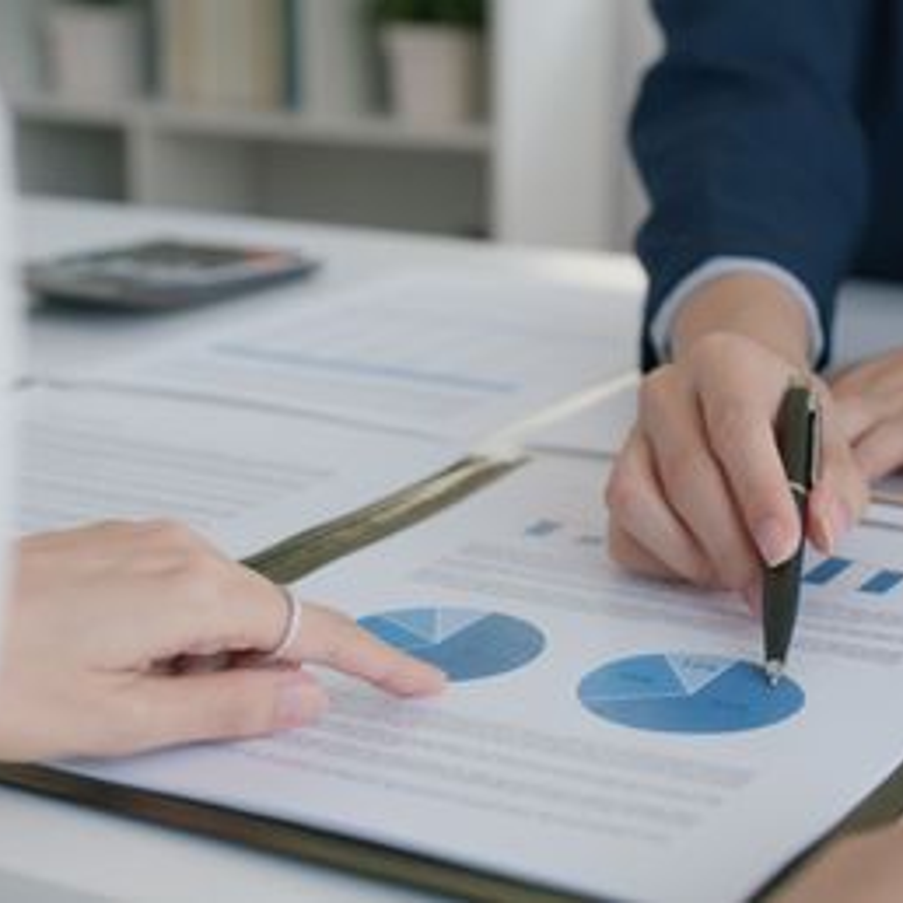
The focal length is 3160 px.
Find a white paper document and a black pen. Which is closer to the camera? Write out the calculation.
White paper document: pixel (407, 351), depth ~ 158.2 cm
Black pen: pixel (799, 484), depth ~ 120.3 cm
Comparison: 120.3 < 158.2
Answer: black pen
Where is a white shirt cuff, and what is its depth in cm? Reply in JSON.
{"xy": [726, 271], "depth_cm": 151.4}
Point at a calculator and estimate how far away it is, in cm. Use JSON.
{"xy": [162, 274], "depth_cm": 170.7}
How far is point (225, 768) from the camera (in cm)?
105.9
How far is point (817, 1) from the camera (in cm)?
168.5
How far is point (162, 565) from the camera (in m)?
1.110
